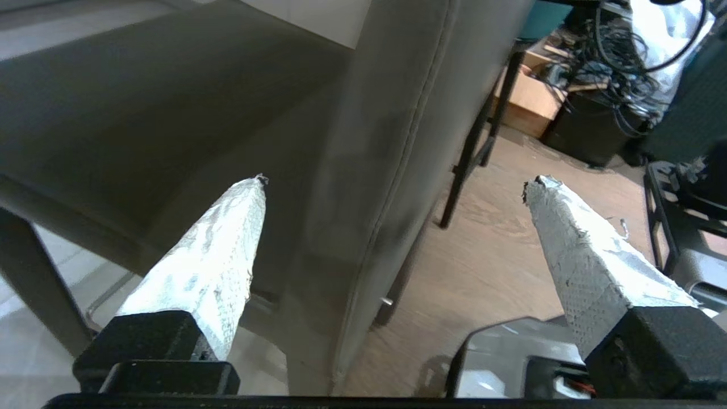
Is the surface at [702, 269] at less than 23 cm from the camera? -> no
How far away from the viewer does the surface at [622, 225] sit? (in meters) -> 1.263
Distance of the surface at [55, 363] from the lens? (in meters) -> 0.674
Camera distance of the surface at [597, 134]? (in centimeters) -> 138.2
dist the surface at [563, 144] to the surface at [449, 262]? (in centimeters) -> 80.8
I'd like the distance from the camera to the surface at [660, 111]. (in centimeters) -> 131.3
